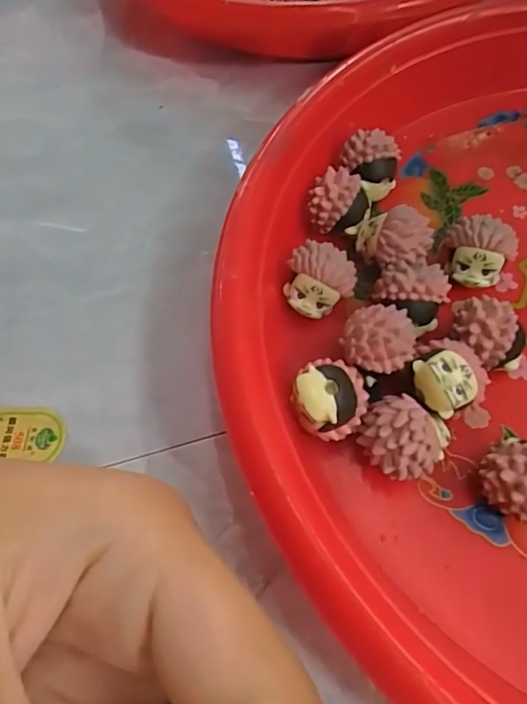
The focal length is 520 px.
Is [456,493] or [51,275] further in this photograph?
[51,275]

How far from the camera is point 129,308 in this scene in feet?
0.55

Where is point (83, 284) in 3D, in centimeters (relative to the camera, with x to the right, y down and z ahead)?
(-5.9, -2.2, 17.1)

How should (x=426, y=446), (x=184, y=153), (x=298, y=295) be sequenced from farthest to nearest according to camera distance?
1. (x=184, y=153)
2. (x=298, y=295)
3. (x=426, y=446)

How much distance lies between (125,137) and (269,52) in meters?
0.07

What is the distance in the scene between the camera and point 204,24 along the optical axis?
0.21 m

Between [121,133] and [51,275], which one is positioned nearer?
[51,275]

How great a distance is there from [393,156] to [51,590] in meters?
0.15

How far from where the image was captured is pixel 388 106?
0.18 metres

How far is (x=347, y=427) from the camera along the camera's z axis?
0.13 m

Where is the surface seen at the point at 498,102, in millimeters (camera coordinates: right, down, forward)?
(88, -94, 197)

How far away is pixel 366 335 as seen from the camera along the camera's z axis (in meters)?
0.13

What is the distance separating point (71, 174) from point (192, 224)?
5.6cm

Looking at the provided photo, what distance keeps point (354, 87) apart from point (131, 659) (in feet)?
0.55

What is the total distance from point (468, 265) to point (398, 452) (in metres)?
0.06

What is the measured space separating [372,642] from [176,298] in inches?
4.39

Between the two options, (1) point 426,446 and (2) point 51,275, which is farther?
(2) point 51,275

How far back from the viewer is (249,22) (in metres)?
0.20

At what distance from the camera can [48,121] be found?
21.5 centimetres

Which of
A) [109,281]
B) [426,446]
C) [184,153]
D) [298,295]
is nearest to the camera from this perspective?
[426,446]

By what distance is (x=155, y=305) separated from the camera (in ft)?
0.55

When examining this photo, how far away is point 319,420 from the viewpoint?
0.410 ft

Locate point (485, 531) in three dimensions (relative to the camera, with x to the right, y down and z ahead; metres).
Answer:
(0.054, 0.044, 0.127)
